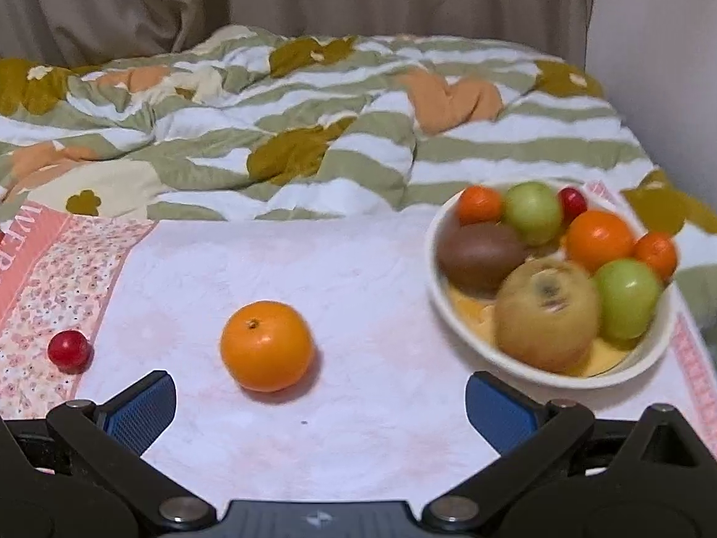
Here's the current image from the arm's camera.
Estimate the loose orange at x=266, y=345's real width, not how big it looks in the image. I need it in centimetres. 5.7 cm wide.
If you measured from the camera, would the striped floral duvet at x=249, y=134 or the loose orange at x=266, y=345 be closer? The loose orange.
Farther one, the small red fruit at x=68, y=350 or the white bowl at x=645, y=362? Probably the small red fruit.
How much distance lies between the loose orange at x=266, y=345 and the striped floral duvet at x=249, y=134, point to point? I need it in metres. Close to 0.648 m.
